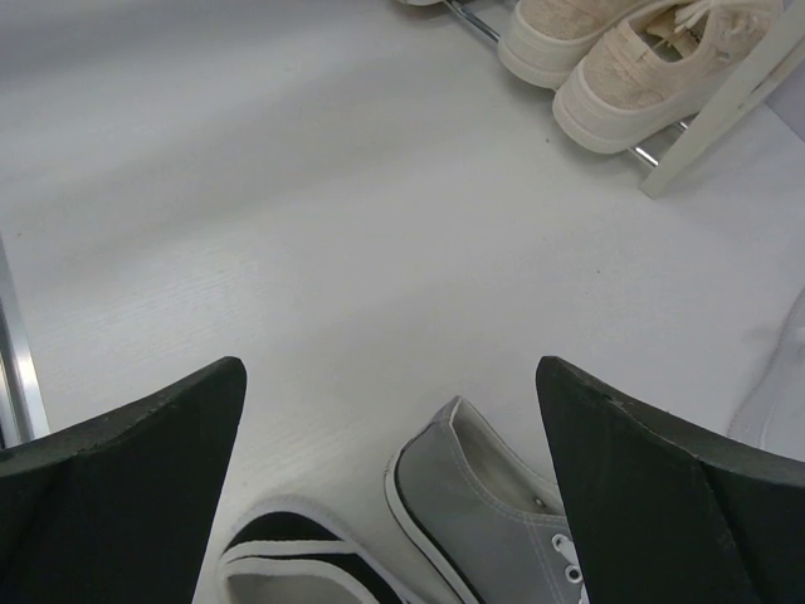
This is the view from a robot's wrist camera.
1. Using the black-and-white sneaker located at column 289, row 553 as the baseline, is the beige sneaker located at column 655, row 69 closer to the camera or farther from it?
farther
2. Someone wants to drag the black-and-white sneaker located at column 289, row 553 to the grey sneaker located at column 487, row 521. Do they drag it right or left in the picture?
right
3. To bring the black-and-white sneaker located at column 289, row 553 over to the beige sneaker located at column 655, row 69, does the robot need to move it down or up in the image?
up
4. Getting the black-and-white sneaker located at column 289, row 553 to the beige sneaker located at column 655, row 69 means moving it which way on screen, right or left?
right
5. Toward the grey sneaker located at column 487, row 521, does the beige sneaker located at column 655, row 69 need to move up or down in the image?
down
